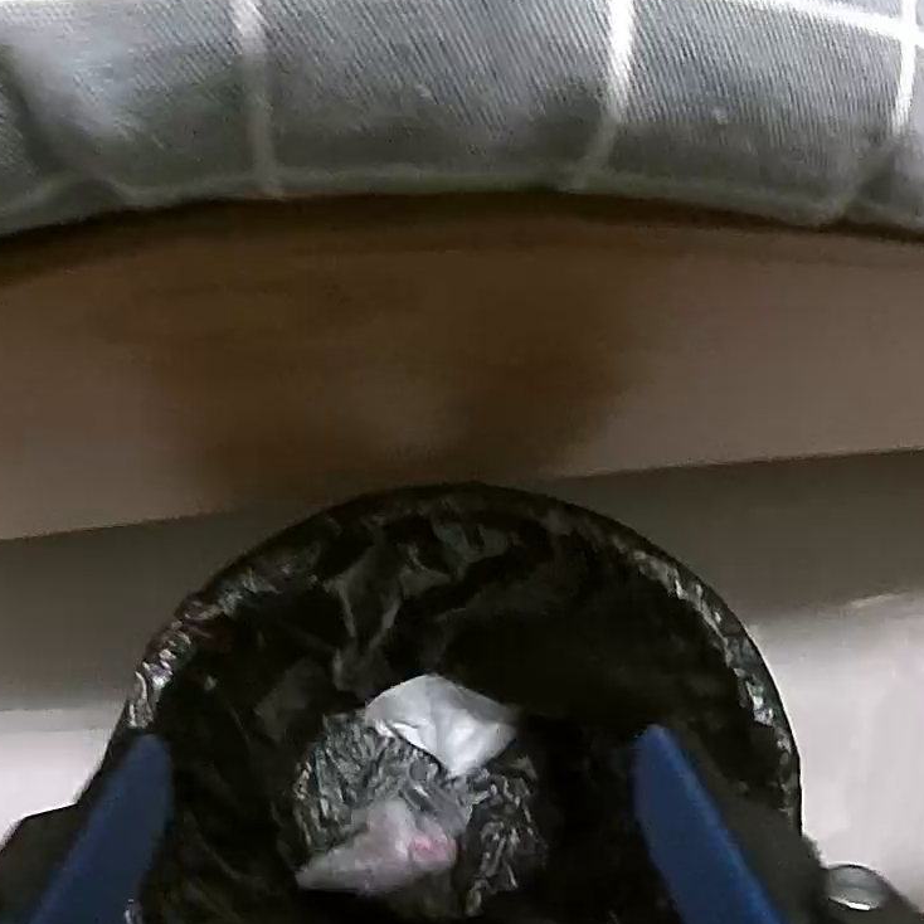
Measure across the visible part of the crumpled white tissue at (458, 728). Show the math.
True span ≈ 7.0 cm
Edges: (394, 686), (499, 754)
Span in pixels = √((499 − 394)² + (754 − 686)²) = 125 px
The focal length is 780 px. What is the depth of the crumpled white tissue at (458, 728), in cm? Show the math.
Distance = focal length × true span ÷ span in pixels = 780 × 7.0 ÷ 125 = 43.7 cm
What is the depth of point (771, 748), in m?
0.28
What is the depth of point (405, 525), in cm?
30.0
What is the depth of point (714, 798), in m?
0.09
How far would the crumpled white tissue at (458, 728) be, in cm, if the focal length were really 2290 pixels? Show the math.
Distance = focal length × true span ÷ span in pixels = 2290 × 7.0 ÷ 125 = 128.2 cm
